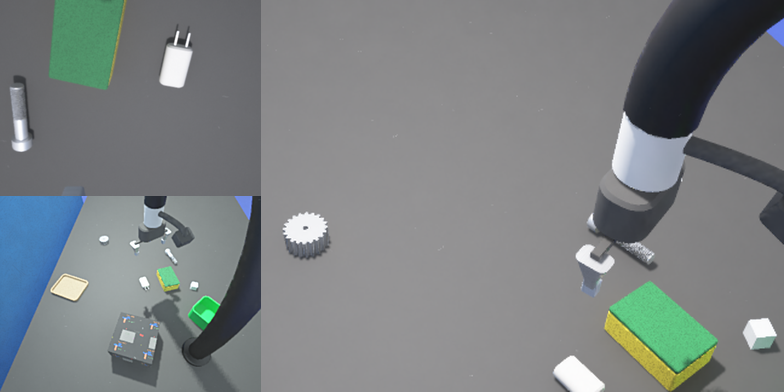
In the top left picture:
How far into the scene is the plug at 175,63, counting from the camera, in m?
around 0.293 m
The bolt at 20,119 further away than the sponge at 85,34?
yes
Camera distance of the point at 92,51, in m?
around 0.272 m
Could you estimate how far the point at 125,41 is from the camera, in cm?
around 30.3 cm
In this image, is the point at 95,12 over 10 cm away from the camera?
yes
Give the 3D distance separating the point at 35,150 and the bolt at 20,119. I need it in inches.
around 2.6 in
